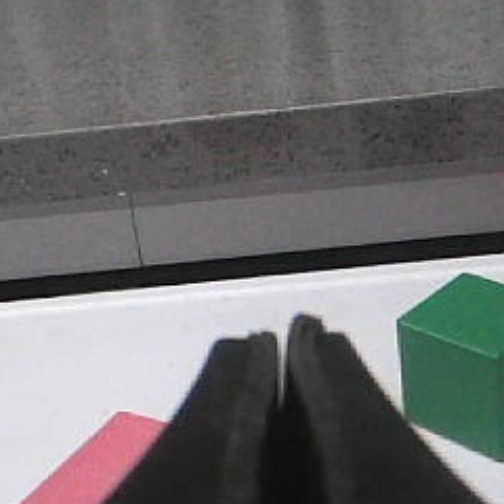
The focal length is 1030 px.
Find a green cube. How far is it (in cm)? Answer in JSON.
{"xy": [484, 362], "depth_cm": 39.1}
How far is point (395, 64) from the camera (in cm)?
57.9
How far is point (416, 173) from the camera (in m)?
0.549
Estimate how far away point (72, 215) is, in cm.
56.3
